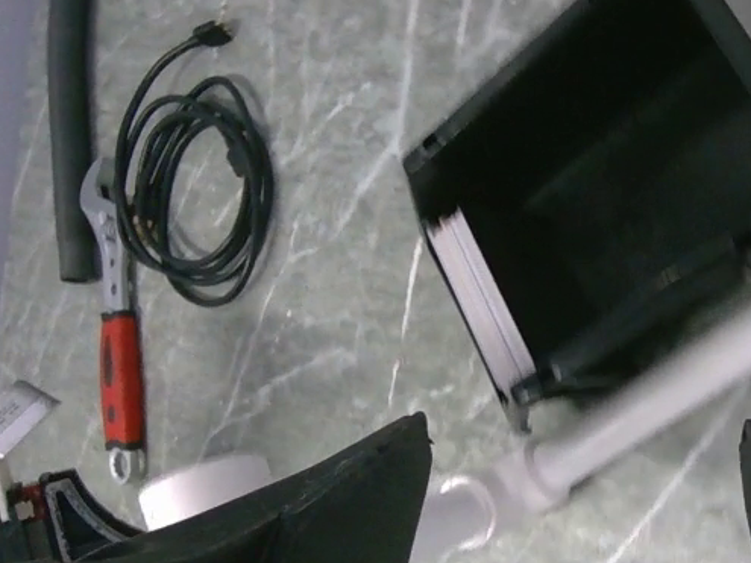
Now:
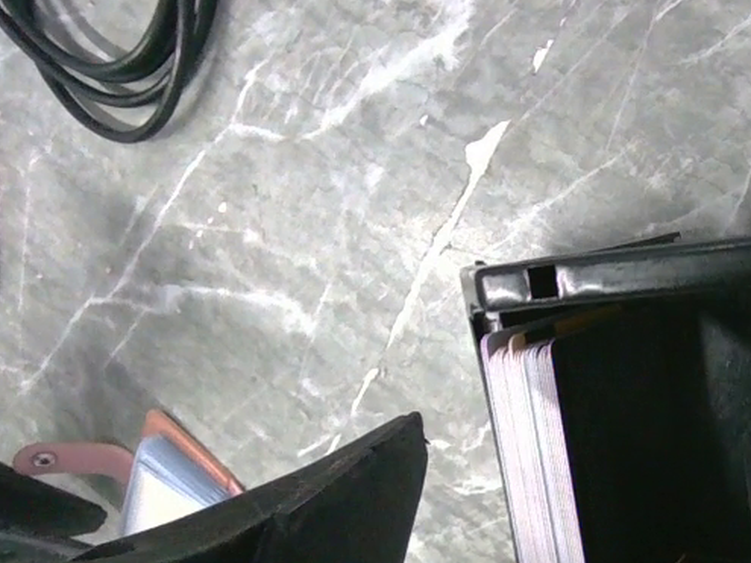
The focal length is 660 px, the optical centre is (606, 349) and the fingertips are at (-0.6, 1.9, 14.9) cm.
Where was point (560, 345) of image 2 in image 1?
[473, 213]
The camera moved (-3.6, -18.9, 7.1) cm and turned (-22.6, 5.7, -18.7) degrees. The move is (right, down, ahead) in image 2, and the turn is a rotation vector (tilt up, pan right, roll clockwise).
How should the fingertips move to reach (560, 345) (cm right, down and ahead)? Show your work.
Match in image 1: (473, 213)
Lens distortion: small
Corrected for the turn = (473, 213) rotated by (22.6, -5.7, 18.7) degrees = (481, -164)
Shift in y = -164 − 345 = -509 px
Pixels from centre = -164 − 349 = -513 px
Depth = (focal length × move down − pixels from centre × move ahead) ÷ shift = (660 × (-18.9) − (-513) × 7.1) ÷ (-509) = (-12474 − (-3642.3)) ÷ (-509) = -8831.7 ÷ (-509) = 17.4 cm
Right of the camera = (x − centre x) × depth ÷ focal length = (560 − 606) × 17.4 ÷ 660 = -1.2 cm
Down from the camera = (y − centre y) × depth ÷ focal length = (345 − 349) × 17.4 ÷ 660 = -0.1 cm
Offset = (right, down, depth) − fingertips = (-1.2, -0.1, 17.4) − (-0.6, 1.9, 14.9) = (-0.6, -2.0, 2.5) cm
Between the fingers? no
